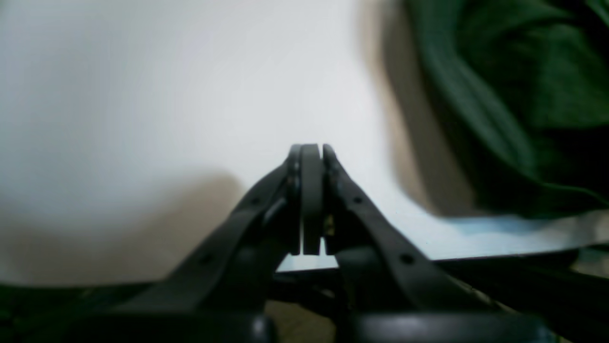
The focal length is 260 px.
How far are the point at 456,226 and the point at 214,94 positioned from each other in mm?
168

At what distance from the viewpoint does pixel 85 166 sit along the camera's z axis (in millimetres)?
159

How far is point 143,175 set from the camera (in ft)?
0.52

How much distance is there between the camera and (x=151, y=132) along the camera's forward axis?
0.16 metres

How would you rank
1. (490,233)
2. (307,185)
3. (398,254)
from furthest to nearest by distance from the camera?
1. (490,233)
2. (307,185)
3. (398,254)

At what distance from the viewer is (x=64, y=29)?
168mm

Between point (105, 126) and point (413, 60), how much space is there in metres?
0.20

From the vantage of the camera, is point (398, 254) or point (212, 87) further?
point (212, 87)

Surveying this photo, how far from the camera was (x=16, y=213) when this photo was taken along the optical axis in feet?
0.51

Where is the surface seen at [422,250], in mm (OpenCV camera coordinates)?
(66, 45, 151)

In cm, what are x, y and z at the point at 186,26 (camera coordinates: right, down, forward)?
(-8.1, -9.6, 16.8)

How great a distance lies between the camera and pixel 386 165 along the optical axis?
0.516 feet

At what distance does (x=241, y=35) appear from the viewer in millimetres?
168

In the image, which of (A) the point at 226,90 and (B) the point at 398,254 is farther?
(A) the point at 226,90

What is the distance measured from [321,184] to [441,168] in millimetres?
96

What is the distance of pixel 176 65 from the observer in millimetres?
165

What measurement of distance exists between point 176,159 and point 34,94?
0.347 ft

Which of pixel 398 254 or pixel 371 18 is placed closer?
pixel 398 254

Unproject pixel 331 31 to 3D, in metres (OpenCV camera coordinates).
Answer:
(0.014, -0.093, 0.168)

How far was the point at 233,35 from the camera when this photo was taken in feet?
0.55

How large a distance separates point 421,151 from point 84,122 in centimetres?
21.2

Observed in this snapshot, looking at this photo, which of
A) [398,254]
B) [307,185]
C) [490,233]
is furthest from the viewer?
[490,233]

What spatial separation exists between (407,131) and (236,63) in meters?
0.12
